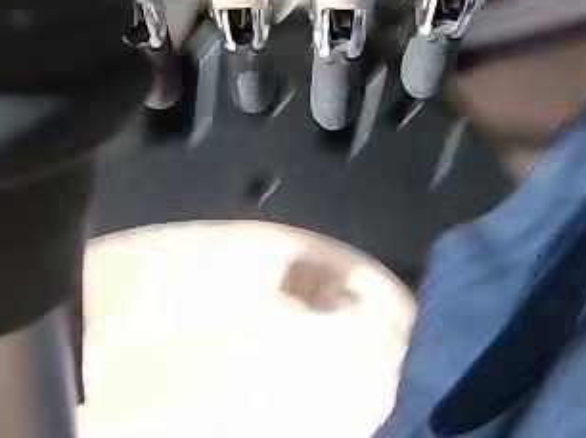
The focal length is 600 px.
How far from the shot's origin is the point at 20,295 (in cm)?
6.4

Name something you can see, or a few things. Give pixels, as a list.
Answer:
- blue cloth [575,398]

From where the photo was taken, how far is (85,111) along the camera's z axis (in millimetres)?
58

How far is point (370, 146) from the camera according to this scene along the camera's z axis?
0.590 feet

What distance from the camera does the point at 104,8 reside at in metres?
0.06

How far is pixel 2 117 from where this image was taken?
0.05 metres

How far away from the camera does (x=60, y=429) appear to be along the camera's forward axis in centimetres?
7.8

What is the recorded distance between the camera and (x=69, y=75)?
56 mm

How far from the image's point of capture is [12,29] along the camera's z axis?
0.05 m
